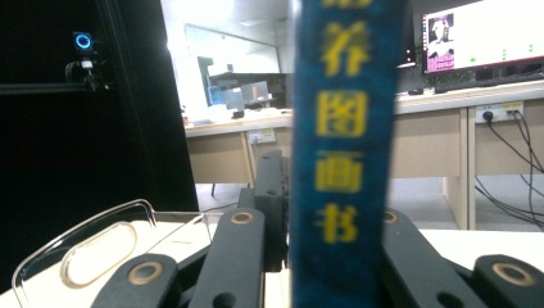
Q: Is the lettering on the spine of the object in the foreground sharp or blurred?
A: Somewhat blurred
Q: How far off is the point at <481, 32> from whoever took this picture (centimetres)? Answer in JSON.
A: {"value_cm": 146}
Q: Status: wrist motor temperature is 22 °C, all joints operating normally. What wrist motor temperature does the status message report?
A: 22 °C
Q: How far into the scene is the spot at <196, 159>, counting from the camera (centimetres)? Answer in JSON.
A: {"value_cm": 193}
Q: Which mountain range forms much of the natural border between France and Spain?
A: The Pyrenees
Q: What depth would a depth sensor at the camera report for the spot at <127, 140> (centimetres)? Answer in JSON.
A: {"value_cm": 151}
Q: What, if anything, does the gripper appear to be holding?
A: It appears to be holding a dark blue book with yellow Chinese characters on it.
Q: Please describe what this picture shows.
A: A robot gripper is seen close up with a dark blue book bearing yellow Chinese characters upright in front of it, in an office with desks and screens in the background.
Q: Which one is less deep in the scene, the spot at <141, 134> or the spot at <231, 37>? Answer in JSON.
A: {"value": "spot at <141, 134>"}
